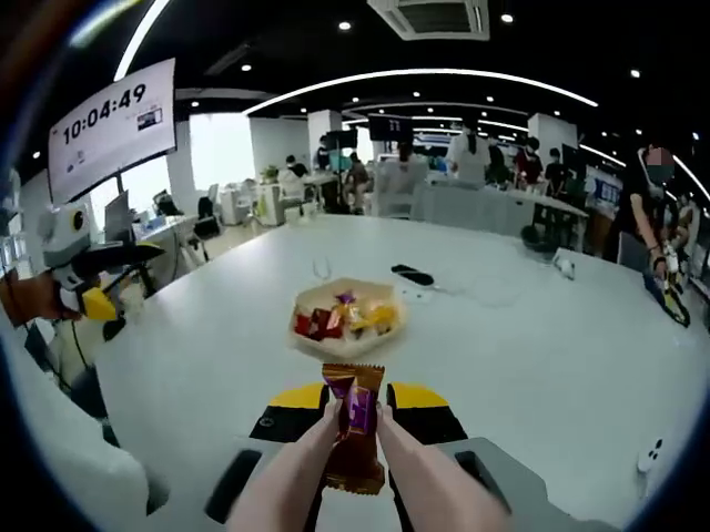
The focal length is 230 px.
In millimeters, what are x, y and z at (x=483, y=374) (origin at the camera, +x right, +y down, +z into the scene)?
(189, 152, 301)

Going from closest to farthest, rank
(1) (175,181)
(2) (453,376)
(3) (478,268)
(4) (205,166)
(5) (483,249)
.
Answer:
1. (2) (453,376)
2. (3) (478,268)
3. (5) (483,249)
4. (1) (175,181)
5. (4) (205,166)

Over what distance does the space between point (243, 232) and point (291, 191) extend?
1212mm

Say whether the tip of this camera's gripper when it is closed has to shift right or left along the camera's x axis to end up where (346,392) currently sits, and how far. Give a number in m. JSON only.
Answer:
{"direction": "left", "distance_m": 0.018}

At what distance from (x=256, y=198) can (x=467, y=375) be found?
443.6cm

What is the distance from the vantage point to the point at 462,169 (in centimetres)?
201.5

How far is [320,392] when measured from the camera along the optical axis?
3.80 inches

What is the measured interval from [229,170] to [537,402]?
5.861 m

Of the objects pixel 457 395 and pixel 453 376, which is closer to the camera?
pixel 457 395

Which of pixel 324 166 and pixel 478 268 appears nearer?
pixel 478 268

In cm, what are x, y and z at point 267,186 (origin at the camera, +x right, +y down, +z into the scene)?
(-156.6, -150.8, 360.3)

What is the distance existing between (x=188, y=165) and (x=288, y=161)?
2.344 m

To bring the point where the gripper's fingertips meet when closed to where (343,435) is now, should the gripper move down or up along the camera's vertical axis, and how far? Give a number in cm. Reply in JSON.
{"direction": "down", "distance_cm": 2.3}

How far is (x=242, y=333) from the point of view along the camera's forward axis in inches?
16.09

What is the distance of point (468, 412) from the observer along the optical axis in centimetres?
24.7

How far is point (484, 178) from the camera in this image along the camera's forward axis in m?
1.999

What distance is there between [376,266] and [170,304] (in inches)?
23.63

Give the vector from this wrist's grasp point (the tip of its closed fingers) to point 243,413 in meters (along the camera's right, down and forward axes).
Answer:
(-0.172, 0.138, 0.127)

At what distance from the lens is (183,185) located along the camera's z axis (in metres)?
3.520

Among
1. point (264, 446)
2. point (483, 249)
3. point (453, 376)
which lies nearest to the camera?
point (264, 446)

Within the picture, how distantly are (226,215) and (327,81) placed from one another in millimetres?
3305

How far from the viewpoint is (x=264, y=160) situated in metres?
5.065

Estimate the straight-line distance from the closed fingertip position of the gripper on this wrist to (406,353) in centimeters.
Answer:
25.1

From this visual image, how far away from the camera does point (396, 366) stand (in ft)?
1.104

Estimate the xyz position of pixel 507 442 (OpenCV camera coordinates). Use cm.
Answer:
(18.6, 21.1, 19.3)

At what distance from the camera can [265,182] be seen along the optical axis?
12.502ft

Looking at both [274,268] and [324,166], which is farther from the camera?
[324,166]
